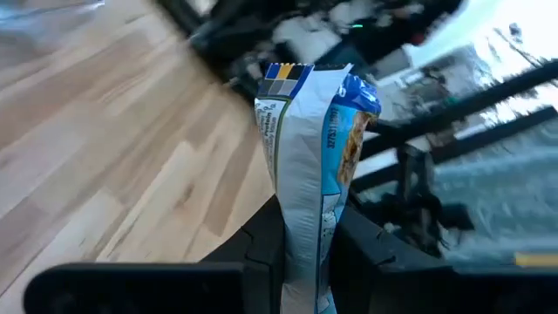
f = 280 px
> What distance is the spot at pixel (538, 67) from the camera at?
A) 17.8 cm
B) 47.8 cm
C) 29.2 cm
B)
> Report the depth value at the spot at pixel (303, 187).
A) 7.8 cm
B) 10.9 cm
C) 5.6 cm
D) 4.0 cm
A)
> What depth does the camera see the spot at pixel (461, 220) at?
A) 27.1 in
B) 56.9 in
A)
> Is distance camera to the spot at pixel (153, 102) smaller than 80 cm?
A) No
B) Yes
B)
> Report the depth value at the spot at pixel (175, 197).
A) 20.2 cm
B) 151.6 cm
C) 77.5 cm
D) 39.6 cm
D)
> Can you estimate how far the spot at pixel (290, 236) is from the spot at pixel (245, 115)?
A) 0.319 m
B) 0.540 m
B)
